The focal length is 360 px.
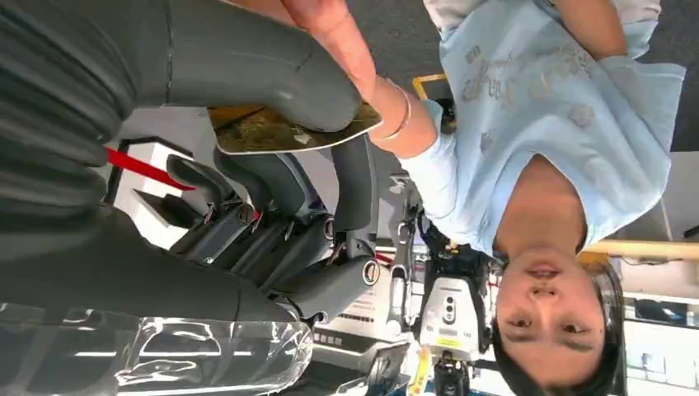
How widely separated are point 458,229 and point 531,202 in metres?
0.14

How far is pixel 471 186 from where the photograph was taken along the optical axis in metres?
0.68

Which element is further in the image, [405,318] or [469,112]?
[405,318]

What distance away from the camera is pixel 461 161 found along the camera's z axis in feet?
2.26

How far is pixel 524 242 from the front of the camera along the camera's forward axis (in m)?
0.60

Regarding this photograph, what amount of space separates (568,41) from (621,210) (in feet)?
1.01

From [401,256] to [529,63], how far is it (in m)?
1.55

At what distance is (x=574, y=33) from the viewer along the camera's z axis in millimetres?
614

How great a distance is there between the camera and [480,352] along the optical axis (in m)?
1.75

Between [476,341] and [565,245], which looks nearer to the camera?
[565,245]

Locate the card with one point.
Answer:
(288, 131)

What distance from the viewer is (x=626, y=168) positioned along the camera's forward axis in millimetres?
574

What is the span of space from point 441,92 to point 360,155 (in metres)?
2.06

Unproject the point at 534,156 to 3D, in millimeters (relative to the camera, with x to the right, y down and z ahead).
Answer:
(324, -78, 623)

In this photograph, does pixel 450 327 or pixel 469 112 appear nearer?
pixel 469 112

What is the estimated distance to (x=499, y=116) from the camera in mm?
669

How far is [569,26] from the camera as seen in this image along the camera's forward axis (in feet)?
2.01

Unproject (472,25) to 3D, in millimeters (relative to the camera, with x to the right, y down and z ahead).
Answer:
(242, -347, 700)
